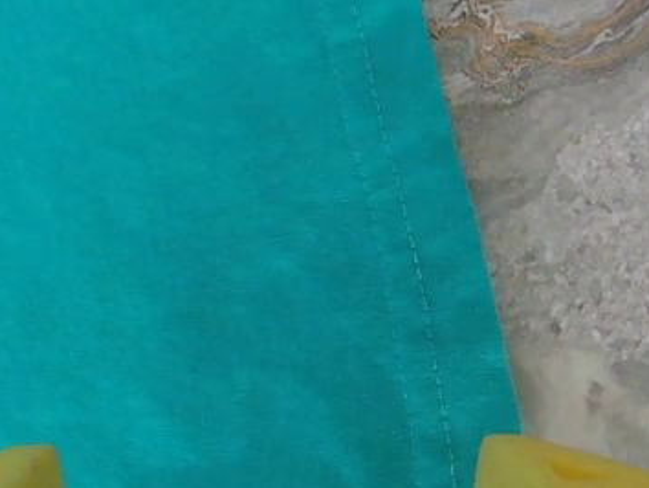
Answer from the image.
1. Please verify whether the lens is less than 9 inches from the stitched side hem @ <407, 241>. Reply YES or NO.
YES
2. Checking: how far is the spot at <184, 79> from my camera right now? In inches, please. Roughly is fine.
5
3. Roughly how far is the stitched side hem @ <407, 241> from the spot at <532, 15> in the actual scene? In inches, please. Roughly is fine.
2
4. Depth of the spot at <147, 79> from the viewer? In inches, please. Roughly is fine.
6
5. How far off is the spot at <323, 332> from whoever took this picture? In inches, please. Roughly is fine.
5
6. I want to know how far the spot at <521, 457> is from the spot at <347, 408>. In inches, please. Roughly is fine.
2
